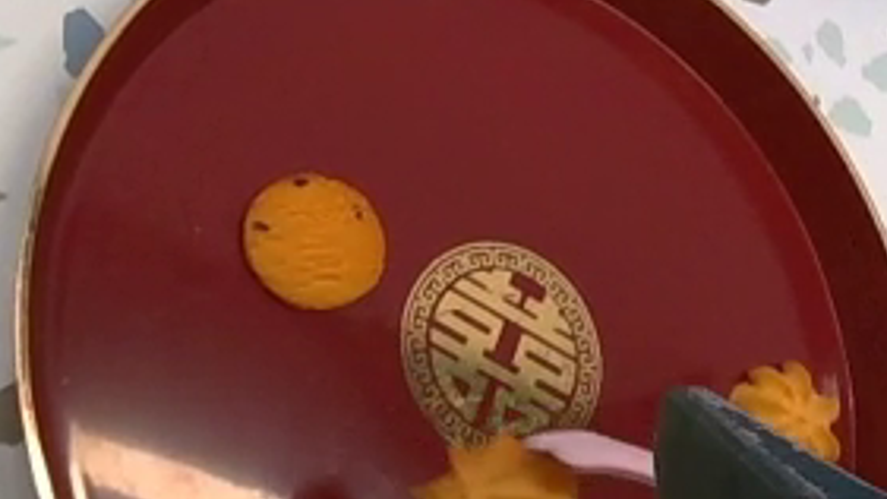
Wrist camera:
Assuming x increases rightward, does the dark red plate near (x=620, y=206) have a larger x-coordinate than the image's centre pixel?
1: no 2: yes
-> 2: yes
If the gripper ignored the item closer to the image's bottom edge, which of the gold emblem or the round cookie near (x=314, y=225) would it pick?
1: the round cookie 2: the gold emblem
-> 1: the round cookie
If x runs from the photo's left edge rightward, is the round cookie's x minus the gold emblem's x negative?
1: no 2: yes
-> 2: yes
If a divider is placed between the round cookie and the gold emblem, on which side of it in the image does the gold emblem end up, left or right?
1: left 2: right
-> 2: right
